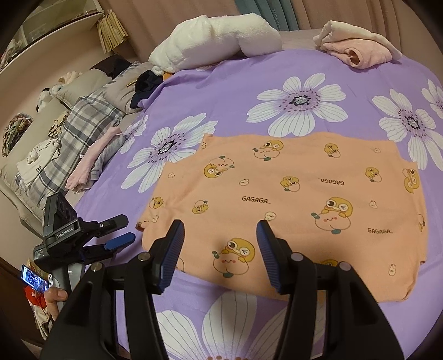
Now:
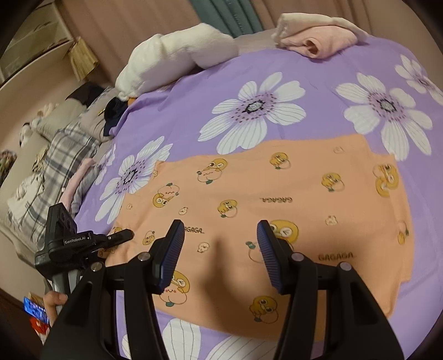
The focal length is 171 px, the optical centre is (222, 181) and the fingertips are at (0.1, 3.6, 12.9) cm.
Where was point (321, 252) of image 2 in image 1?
[368, 226]
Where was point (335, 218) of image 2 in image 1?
[376, 203]
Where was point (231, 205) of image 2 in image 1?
[293, 181]
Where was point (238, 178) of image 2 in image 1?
[296, 159]
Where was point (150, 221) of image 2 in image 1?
[200, 190]
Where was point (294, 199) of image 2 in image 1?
[345, 183]
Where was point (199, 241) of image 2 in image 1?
[265, 210]
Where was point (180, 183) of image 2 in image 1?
[234, 157]
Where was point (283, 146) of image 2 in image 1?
[334, 138]
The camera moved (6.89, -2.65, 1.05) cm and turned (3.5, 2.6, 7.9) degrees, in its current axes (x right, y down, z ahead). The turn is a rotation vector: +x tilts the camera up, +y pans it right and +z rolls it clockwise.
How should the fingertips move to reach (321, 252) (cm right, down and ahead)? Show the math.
Same point in image 1: (368, 226)
Lens distortion: too large to triangulate
Depth ≈ 11.7 cm
Right of the camera ≈ 8.4 cm
Down from the camera ≈ 6.0 cm
Offset = (right, down, depth) − fingertips = (8.4, 6.0, 11.7) − (0.1, 3.6, 12.9) = (8.3, 2.4, -1.2) cm
If I closed now, would that point be between the fingertips? no
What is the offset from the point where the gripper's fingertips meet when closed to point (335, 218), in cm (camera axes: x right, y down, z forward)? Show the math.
Same point in image 1: (376, 203)
Lens distortion: too large to triangulate
Depth ≈ 13.5 cm
Right of the camera ≈ 11.0 cm
Down from the camera ≈ 3.6 cm
Offset = (right, down, depth) − fingertips = (11.0, 3.6, 13.5) − (0.1, 3.6, 12.9) = (10.9, 0.0, 0.6) cm
If I closed now, would that point be between the fingertips? no
